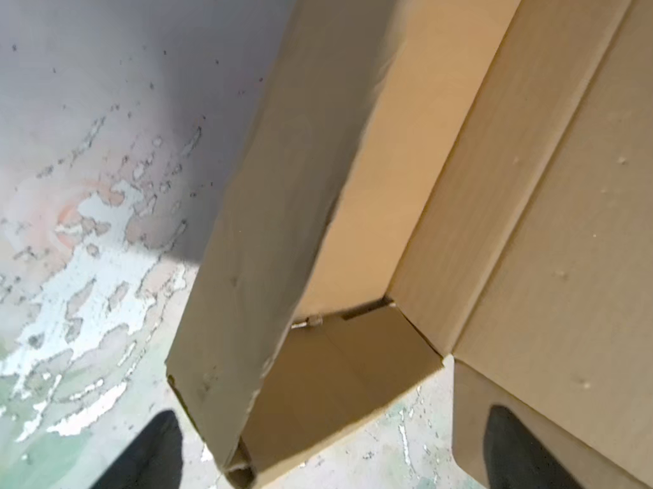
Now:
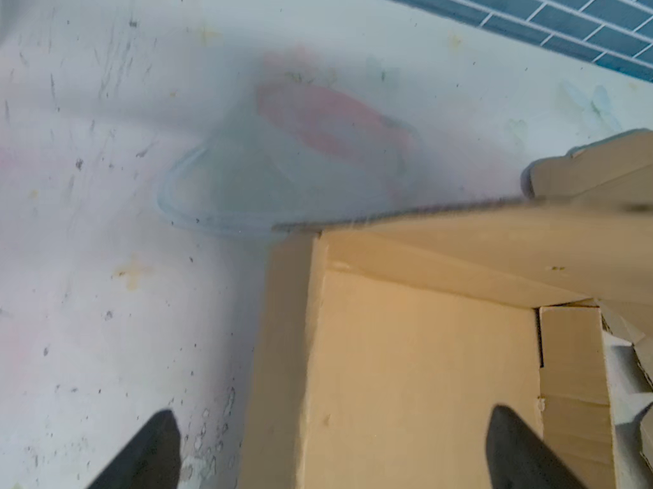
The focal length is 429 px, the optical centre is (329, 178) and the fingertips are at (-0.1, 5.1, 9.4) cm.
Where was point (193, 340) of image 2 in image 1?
[163, 44]
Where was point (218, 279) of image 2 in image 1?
out of view
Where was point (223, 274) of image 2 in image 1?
out of view
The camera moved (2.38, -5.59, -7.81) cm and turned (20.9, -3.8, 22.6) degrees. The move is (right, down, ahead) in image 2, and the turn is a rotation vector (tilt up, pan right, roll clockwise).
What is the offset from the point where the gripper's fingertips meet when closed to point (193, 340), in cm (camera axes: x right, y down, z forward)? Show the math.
Same point in image 1: (163, 44)
Lens distortion: small, but non-square pixels can throw off triangulation
Depth: about 29.6 cm
Right of the camera: about -9.3 cm
Down from the camera: about 10.4 cm
From the fingertips = (right, down, depth) - fingertips = (-9.3, 10.4, 29.6) - (-0.1, 5.1, 9.4) = (-9.2, 5.3, 20.2) cm
Would closing now pinch that exact spot? no
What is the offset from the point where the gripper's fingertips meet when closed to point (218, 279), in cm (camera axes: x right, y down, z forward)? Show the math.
Same point in image 1: out of view, so can't triangulate
Depth: about 31.9 cm
Right of the camera: about -8.2 cm
Down from the camera: about 7.0 cm
From the fingertips = (right, down, depth) - fingertips = (-8.2, 7.0, 31.9) - (-0.1, 5.1, 9.4) = (-8.1, 1.9, 22.5) cm
Would closing now pinch that exact spot? no
